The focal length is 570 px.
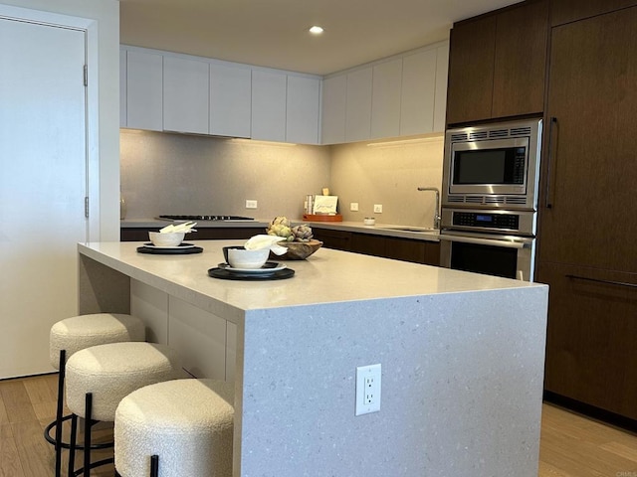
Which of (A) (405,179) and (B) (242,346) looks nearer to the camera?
(B) (242,346)

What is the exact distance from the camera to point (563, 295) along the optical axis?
315cm

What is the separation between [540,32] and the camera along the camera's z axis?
322cm

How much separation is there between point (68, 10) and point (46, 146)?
2.71 ft

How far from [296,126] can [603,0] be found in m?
3.03

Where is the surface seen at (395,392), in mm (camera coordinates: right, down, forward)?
(188, 374, 1396)

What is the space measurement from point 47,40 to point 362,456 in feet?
10.3

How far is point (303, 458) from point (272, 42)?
372 cm

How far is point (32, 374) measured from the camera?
3.52 meters

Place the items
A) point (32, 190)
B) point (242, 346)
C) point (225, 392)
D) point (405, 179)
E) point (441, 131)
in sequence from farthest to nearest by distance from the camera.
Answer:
point (405, 179)
point (441, 131)
point (32, 190)
point (225, 392)
point (242, 346)

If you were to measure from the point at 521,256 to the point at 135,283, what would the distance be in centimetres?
214

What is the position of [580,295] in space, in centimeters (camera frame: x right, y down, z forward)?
(140, 31, 307)

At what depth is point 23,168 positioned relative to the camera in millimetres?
3369

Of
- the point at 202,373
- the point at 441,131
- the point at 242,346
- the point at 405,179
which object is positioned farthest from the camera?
the point at 405,179

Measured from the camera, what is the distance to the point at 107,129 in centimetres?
359

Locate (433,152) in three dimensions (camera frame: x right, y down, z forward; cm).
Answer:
(96, -72, 481)

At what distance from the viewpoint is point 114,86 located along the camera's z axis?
11.8ft

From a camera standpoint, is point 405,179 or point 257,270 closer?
point 257,270

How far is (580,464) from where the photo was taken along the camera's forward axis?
2518mm

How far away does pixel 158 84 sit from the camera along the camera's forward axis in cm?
473

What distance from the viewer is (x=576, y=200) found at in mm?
3047

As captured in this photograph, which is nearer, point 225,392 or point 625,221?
point 225,392

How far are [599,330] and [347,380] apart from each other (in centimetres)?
218
